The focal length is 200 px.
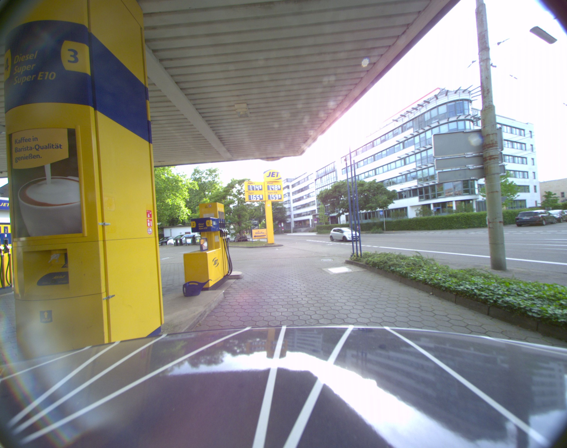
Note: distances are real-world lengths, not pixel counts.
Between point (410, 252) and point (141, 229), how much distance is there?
42.4 ft

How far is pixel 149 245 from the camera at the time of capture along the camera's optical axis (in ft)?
8.75

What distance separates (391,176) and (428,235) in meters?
22.8

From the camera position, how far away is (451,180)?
6.24 m

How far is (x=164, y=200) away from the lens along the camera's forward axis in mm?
33625

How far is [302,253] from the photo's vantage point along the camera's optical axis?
45.3 ft

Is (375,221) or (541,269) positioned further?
(375,221)

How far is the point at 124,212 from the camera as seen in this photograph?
231cm

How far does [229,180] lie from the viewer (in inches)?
1059

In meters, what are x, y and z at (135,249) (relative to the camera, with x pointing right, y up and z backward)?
(-1.82, -0.29, -2.43)

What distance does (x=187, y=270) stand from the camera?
4.57 meters

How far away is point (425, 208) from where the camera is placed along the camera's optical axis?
32.2 m

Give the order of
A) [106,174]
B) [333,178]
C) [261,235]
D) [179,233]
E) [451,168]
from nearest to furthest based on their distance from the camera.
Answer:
[106,174], [451,168], [261,235], [179,233], [333,178]

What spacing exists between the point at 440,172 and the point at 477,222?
81.3ft

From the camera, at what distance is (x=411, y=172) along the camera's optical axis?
119 ft

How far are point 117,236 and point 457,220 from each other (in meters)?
31.6

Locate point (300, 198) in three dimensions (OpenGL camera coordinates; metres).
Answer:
(6.28, 10.79, -77.37)

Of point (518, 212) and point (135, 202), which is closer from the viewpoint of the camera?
point (135, 202)

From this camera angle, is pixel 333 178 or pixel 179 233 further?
pixel 333 178

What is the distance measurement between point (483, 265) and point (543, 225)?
24049mm

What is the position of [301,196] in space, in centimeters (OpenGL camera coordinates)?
(664, 1132, -7584)

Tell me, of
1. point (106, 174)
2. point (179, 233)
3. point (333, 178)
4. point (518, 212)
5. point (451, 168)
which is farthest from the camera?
point (333, 178)

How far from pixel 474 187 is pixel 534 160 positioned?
32226mm
